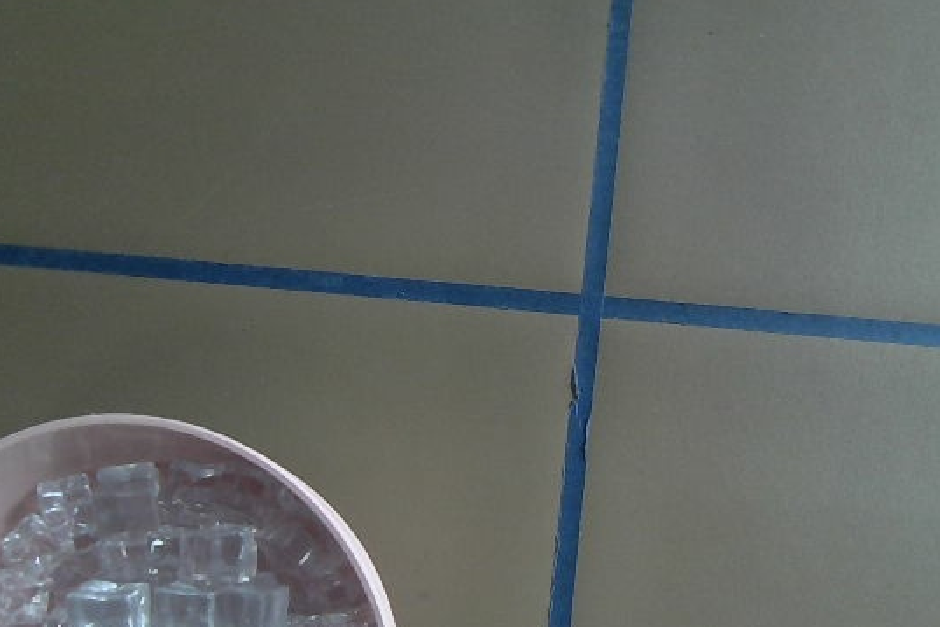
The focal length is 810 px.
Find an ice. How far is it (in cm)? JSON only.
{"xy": [107, 615], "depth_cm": 31.5}
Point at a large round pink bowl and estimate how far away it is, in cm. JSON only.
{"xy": [56, 449], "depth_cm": 30.2}
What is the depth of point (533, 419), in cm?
37.5
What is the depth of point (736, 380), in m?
0.372
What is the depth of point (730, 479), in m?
0.370
